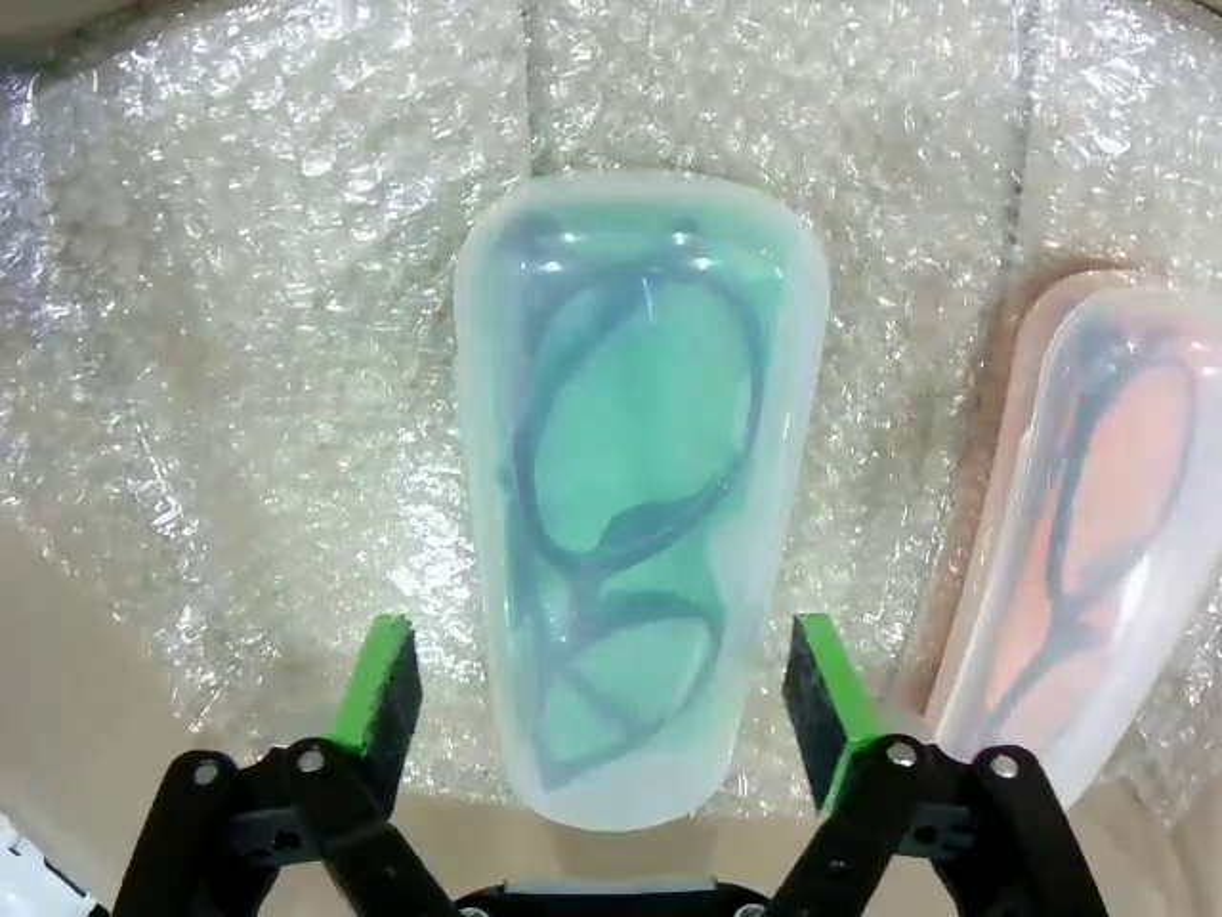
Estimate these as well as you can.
The estimated width of the mint case @ (x=640, y=497) is 7.2 centimetres.
From the look of it, the mint case @ (x=640, y=497) is 14.0 centimetres from the camera.
Relative to the camera, the pink case @ (x=1079, y=518) sits at a depth of 12.3 centimetres.
